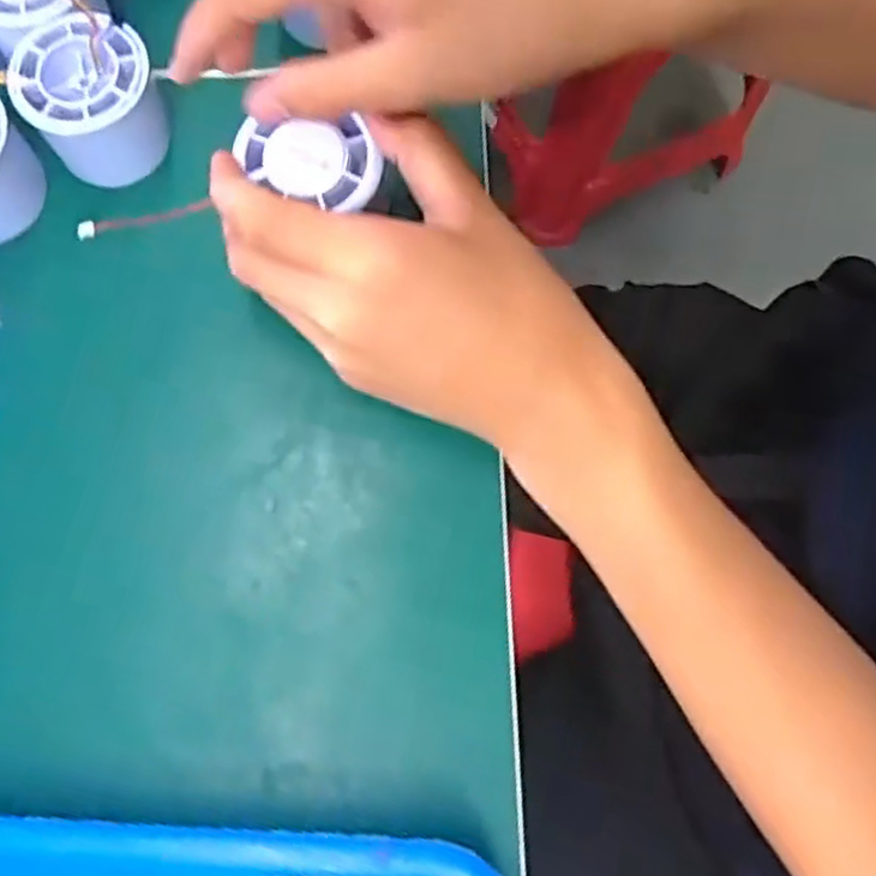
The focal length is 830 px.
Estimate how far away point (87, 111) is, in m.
0.331
